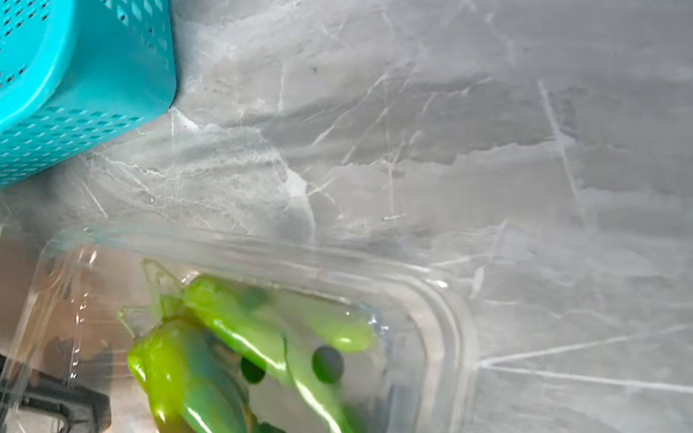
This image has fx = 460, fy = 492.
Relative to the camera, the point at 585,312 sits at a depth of 18.2 centimetres.
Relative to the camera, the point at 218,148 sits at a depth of 23.7 centimetres.
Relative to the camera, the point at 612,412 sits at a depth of 17.7 centimetres.
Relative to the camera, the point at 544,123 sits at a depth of 19.3 centimetres.
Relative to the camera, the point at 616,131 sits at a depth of 18.6 centimetres.
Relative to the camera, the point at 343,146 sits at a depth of 21.5 centimetres.
